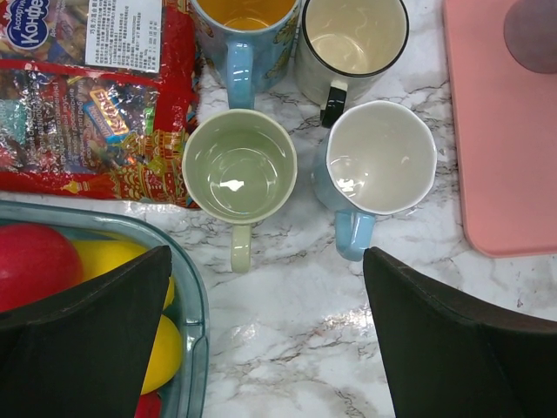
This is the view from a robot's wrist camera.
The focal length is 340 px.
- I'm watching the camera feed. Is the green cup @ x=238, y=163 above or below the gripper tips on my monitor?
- above
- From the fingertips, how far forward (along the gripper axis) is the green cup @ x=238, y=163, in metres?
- 0.178 metres
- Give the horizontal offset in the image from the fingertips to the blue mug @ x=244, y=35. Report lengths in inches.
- left: 0.7 inches
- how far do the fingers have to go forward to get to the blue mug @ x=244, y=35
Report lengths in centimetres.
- 16.6 centimetres
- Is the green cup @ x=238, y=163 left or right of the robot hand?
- left
